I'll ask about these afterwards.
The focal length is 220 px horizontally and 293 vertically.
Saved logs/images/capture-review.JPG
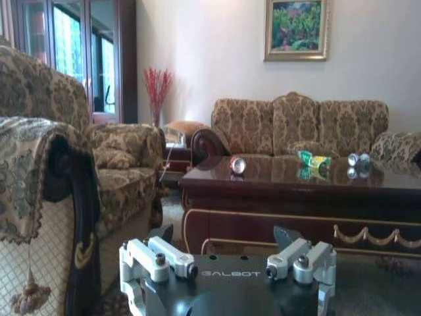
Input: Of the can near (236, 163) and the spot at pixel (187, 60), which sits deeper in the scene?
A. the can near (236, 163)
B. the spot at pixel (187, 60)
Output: B. the spot at pixel (187, 60)
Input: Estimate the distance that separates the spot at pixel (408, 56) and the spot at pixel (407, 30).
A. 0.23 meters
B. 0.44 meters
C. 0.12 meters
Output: A. 0.23 meters
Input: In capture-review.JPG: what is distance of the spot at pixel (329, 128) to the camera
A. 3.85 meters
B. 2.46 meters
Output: B. 2.46 meters
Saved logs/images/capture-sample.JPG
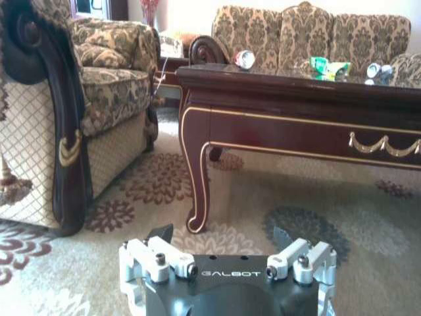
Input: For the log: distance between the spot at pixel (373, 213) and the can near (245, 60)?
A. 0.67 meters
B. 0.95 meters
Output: B. 0.95 meters
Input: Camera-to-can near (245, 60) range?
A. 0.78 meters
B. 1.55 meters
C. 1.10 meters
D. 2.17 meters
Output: A. 0.78 meters
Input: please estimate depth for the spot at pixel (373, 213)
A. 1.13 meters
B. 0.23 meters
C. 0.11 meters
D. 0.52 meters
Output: A. 1.13 meters
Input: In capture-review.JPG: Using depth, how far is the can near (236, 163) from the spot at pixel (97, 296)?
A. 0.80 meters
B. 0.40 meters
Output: A. 0.80 meters
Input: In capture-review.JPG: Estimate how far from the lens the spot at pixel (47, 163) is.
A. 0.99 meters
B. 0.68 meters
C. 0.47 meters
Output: B. 0.68 meters
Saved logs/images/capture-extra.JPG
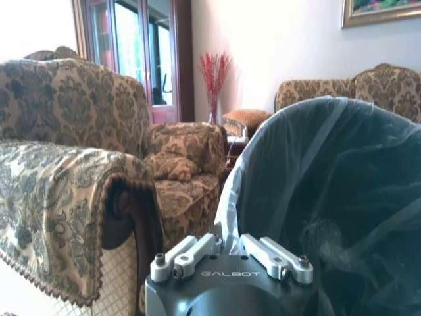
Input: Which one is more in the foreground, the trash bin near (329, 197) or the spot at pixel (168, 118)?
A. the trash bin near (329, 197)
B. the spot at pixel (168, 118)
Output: A. the trash bin near (329, 197)
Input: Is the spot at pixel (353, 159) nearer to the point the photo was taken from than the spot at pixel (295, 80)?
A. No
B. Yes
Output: B. Yes
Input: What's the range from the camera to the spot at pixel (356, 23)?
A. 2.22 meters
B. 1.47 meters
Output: A. 2.22 meters
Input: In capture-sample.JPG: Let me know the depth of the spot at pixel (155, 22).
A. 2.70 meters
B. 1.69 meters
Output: A. 2.70 meters
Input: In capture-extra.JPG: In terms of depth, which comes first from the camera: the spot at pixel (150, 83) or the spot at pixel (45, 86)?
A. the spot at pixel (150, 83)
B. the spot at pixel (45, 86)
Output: B. the spot at pixel (45, 86)
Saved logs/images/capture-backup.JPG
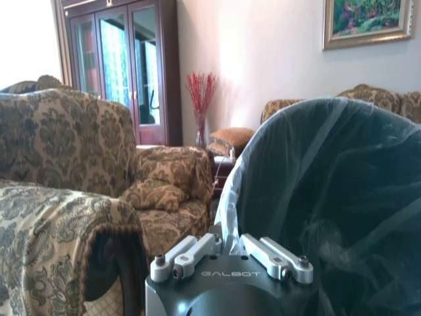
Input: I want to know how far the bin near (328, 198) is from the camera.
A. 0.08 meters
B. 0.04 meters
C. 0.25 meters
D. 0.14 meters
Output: C. 0.25 meters
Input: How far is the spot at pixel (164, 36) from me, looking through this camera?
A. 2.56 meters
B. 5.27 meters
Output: A. 2.56 meters
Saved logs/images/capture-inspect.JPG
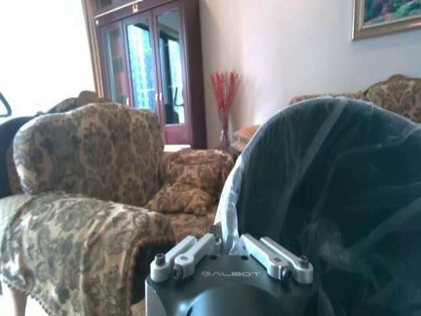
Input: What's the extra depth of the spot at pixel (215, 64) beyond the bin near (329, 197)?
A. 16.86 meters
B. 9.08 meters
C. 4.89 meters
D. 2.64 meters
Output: D. 2.64 meters
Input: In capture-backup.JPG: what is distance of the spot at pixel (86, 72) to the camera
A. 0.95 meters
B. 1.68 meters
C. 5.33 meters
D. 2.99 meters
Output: D. 2.99 meters
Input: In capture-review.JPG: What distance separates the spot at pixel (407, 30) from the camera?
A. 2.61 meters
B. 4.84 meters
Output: A. 2.61 meters
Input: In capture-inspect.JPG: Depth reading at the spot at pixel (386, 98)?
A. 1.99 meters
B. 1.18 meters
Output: A. 1.99 meters
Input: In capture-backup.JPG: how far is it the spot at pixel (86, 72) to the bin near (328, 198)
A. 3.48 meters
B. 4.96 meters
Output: A. 3.48 meters
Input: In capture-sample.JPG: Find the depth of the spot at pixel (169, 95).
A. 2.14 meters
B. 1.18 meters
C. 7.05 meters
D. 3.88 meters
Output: A. 2.14 meters
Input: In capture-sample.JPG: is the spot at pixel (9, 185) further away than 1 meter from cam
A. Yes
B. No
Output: B. No
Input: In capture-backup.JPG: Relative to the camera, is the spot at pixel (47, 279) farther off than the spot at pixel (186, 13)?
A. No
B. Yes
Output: A. No
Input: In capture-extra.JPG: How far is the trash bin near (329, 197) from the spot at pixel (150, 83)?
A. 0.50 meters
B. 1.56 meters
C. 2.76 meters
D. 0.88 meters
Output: C. 2.76 meters
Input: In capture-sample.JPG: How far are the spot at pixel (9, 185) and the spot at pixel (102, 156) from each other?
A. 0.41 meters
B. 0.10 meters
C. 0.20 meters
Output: A. 0.41 meters
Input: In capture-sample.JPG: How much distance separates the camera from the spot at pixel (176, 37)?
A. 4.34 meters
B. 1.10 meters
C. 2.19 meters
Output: C. 2.19 meters
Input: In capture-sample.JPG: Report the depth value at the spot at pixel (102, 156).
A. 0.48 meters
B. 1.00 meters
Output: B. 1.00 meters
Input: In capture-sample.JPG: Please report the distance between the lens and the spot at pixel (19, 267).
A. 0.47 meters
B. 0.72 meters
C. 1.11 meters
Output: B. 0.72 meters
